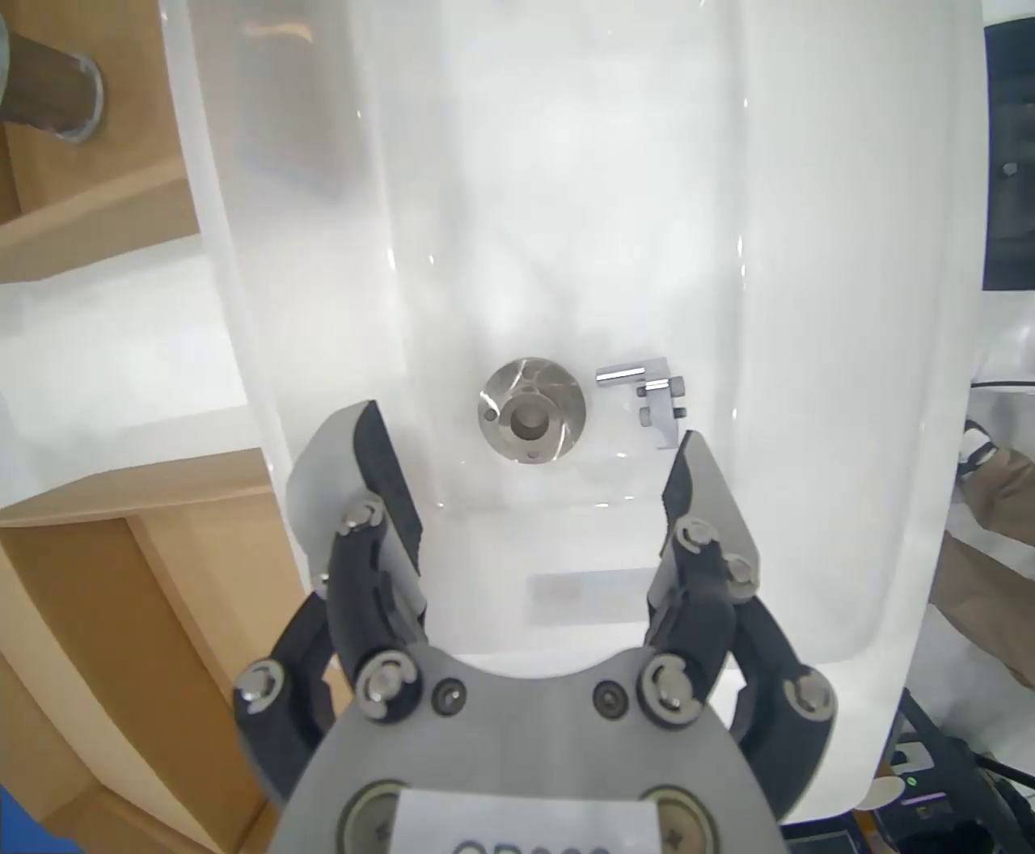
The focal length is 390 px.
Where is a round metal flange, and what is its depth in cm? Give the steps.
Location: (530, 404)
Edge pixels: (478, 410), (585, 410)
Size in the image = 585 - 478 = 107 px
Actual size ≈ 5.4 cm
Depth = focal length · actual size / size in the image = 390 · 5.4 / 107 = 19.7 cm
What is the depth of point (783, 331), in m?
0.181
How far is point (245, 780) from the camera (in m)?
0.306
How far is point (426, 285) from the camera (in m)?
0.187
